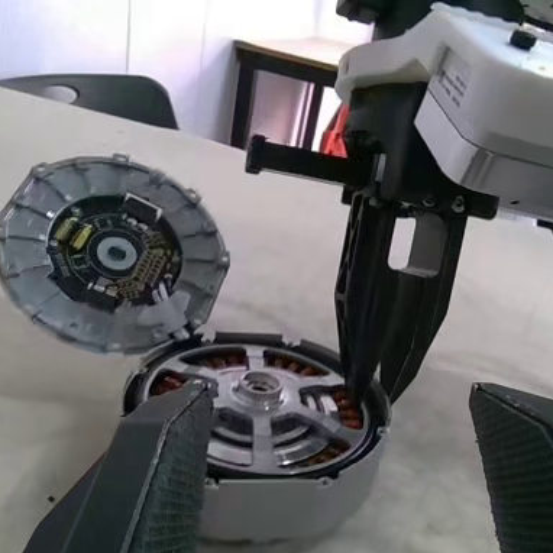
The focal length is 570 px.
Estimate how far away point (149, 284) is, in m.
0.211
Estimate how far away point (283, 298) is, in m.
0.325
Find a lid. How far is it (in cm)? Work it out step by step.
Pixel: (109, 252)
Edge pixels: (7, 203), (212, 305)
Size in pixels = sqrt((212 - 7)**2 + (305 - 203)**2) = 229 px
Real size ~ 7.8 cm
Distance from the camera = focal length * real size / size in pixels = 570 * 7.8 / 229 = 19.4 cm
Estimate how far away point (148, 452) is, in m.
0.073
